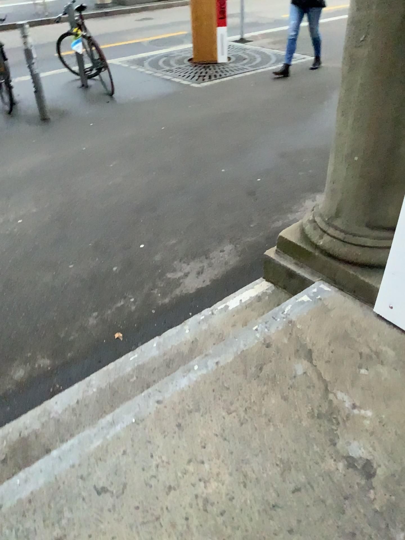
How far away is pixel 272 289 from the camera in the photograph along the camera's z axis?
7.32 ft

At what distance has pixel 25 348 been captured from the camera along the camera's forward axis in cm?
207

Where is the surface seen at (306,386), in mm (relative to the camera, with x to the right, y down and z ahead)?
(363, 424, 1552)

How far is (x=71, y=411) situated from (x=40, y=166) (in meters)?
2.76

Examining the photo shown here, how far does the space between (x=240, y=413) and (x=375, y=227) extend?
0.91 m

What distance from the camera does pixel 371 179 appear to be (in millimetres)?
1708

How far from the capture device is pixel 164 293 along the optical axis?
2346 millimetres

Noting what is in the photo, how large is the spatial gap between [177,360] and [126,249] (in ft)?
3.39

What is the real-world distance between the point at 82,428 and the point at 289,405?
2.49 ft

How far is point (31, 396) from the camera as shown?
5.94ft

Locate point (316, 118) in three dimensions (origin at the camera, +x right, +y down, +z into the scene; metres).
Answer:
(1.17, -1.49, 4.55)

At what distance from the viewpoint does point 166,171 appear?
12.1 ft

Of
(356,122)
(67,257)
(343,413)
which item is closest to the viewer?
(343,413)

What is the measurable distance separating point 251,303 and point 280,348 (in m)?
0.47

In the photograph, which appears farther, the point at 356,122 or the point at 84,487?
the point at 356,122

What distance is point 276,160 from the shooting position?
12.2 ft

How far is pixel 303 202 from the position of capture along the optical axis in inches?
121

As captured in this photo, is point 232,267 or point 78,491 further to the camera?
point 232,267

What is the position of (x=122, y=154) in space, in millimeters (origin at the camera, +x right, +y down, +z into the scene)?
(-719, -999, 4043)

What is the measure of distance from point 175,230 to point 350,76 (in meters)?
1.55

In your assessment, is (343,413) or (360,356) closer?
(343,413)

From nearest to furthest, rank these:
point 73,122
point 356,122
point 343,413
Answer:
point 343,413 < point 356,122 < point 73,122

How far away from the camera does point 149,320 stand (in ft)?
7.11
